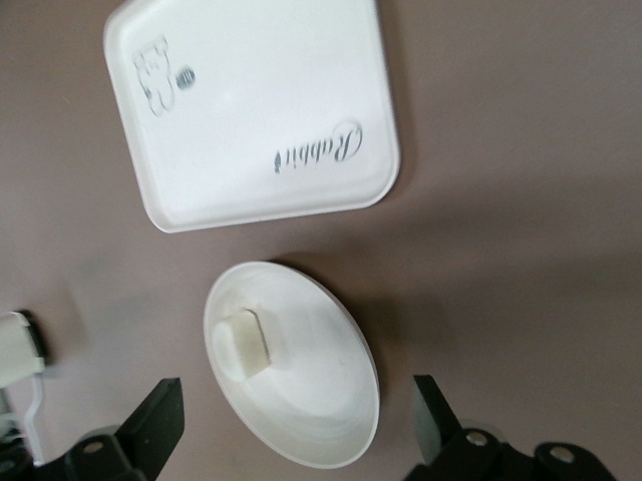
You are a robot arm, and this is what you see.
Question: How far is the plate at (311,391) in front of your fingers, counting only the gripper's forward direction (centimeters)? Tell me briefly.
Answer: That'd be 19.1 cm.

Question: Before grasping the plate, what lateral and vertical alignment move is needed (centimeters)? Reply in plain English.
Answer: Needs 0.1 cm right and 10.4 cm down to point at the plate.

Question: how far the bun from gripper fingers
Report lengths in centimeters. Tell me briefly.
Answer: I'd put it at 20.9 cm.

